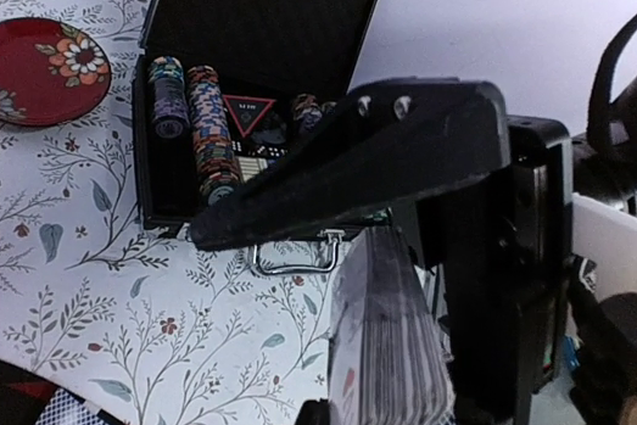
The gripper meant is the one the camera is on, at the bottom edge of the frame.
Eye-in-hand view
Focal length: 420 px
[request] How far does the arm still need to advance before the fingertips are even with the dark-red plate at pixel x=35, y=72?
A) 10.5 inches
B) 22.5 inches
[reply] A)
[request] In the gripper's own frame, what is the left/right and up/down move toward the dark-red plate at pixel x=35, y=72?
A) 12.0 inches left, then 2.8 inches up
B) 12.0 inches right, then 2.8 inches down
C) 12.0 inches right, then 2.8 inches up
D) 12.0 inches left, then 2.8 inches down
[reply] A)
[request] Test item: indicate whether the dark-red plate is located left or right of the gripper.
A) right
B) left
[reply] B)
